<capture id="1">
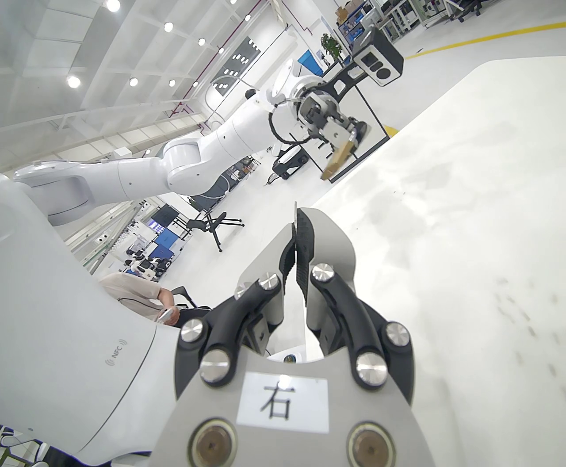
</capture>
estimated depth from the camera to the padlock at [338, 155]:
24 cm.
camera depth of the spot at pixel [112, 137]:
457 cm.
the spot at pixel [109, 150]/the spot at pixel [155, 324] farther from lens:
The spot at pixel [109, 150].
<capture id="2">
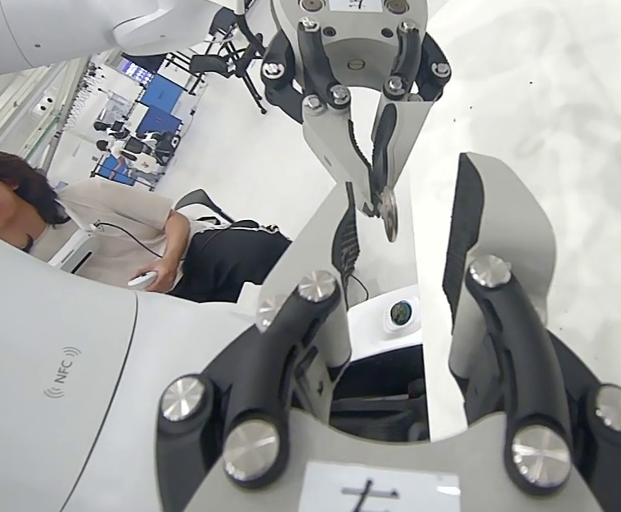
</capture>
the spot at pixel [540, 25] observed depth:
28 cm.
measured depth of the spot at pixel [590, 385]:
7 cm.
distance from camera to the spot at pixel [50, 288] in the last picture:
38 cm.
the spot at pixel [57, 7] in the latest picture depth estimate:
34 cm.
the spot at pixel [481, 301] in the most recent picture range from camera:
8 cm.
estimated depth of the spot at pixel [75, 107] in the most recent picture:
443 cm.
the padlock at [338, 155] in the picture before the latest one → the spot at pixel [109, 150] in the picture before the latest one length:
578 cm.
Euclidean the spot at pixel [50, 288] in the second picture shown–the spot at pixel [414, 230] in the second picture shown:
32 cm.
